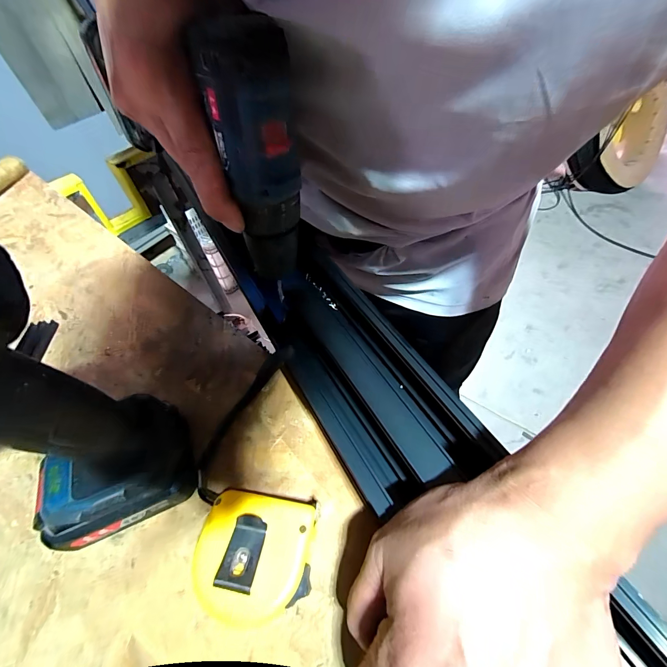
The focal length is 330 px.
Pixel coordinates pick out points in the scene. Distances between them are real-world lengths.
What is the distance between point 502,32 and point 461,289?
26.7cm

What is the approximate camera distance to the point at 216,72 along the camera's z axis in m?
0.16

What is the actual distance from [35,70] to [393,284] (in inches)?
55.05

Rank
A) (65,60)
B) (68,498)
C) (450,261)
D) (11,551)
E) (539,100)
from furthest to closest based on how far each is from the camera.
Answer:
(65,60) > (450,261) > (11,551) > (68,498) > (539,100)

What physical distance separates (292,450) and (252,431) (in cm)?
3.6

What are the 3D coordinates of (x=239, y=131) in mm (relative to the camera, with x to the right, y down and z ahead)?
(-51, -109, 177)

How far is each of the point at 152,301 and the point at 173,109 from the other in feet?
0.73

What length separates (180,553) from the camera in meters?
0.21

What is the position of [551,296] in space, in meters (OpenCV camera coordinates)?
(1.013, -0.173, 1.531)

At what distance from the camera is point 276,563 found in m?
0.18

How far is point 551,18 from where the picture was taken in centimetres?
13.3

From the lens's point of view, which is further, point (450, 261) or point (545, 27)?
point (450, 261)

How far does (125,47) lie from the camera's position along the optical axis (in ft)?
0.55

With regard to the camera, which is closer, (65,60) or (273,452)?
(273,452)

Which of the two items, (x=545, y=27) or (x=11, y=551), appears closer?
(x=545, y=27)

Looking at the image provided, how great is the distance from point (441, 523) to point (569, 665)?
0.06 m

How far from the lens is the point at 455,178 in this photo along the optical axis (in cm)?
21.6

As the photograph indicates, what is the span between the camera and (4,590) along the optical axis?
208 mm

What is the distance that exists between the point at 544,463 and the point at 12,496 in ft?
1.15

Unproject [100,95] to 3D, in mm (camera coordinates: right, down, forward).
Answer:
(-822, -839, 1161)

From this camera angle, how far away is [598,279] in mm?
1513

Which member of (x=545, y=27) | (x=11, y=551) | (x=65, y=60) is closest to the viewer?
(x=545, y=27)

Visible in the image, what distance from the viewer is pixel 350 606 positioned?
0.532 feet
